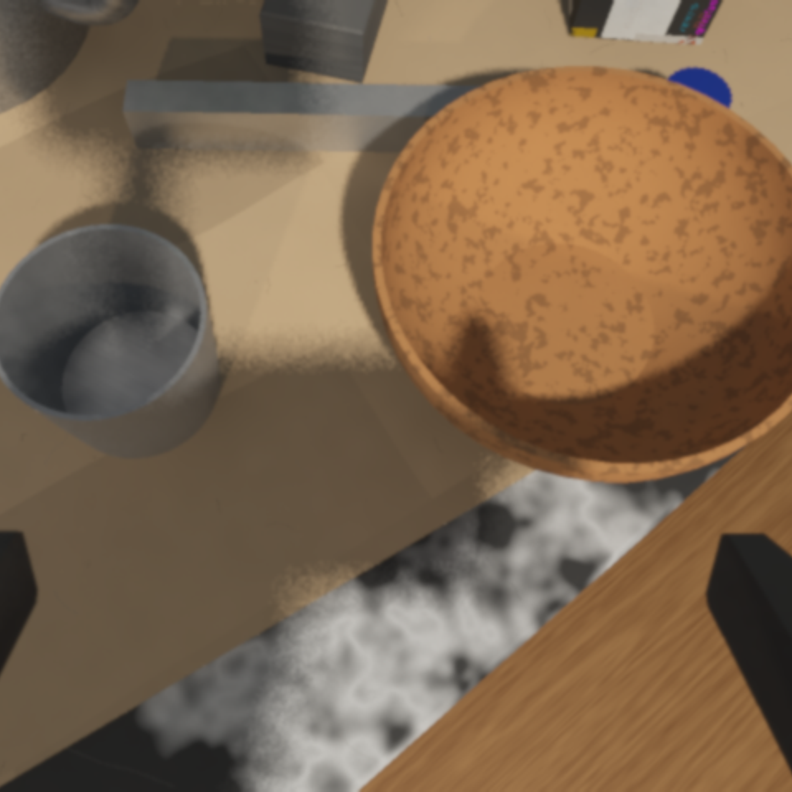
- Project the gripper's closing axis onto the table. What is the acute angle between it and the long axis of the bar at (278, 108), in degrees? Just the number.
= 1
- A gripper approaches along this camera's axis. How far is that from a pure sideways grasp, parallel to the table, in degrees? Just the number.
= 69
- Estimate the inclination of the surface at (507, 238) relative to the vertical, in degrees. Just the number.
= 61
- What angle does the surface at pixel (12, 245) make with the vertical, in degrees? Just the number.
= 90
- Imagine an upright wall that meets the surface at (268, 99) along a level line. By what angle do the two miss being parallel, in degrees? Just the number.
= 90
